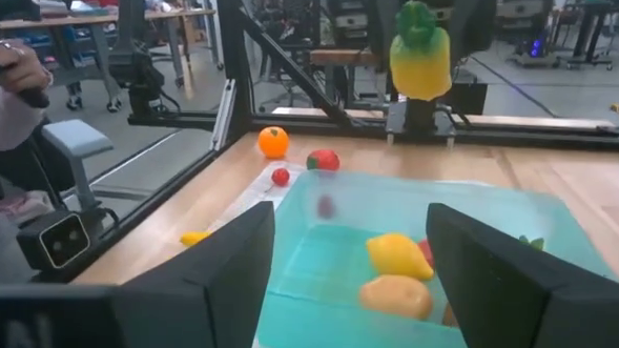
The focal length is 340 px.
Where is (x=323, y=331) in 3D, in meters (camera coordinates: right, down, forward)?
(0.009, 0.102, 0.221)

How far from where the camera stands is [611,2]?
14.753ft

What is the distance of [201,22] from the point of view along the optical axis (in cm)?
489.2

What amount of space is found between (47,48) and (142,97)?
369.4 cm

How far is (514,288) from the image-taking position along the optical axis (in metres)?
0.063

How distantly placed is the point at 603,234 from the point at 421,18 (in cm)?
34.1

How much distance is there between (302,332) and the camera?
0.749ft

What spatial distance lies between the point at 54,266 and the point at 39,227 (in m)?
0.040

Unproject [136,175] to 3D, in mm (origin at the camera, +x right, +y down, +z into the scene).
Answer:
(-1251, 7, 2474)

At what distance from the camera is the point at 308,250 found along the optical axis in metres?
0.361

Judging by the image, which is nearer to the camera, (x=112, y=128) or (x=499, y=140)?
(x=499, y=140)

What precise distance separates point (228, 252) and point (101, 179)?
278.0 centimetres

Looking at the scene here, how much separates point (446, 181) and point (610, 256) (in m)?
0.202

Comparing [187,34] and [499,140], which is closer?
[499,140]

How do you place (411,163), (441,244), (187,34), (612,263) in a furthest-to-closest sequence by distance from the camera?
(187,34)
(411,163)
(612,263)
(441,244)

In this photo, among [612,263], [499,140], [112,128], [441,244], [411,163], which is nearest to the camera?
[441,244]

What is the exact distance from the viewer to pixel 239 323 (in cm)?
7.8

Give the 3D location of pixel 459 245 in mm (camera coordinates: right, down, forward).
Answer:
(37, 18, 83)

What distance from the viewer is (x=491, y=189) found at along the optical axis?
333 millimetres

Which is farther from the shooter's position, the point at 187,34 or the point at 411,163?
the point at 187,34

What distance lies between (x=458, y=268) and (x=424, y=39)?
18.0cm

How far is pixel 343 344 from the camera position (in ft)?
0.730

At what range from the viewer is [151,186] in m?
2.291
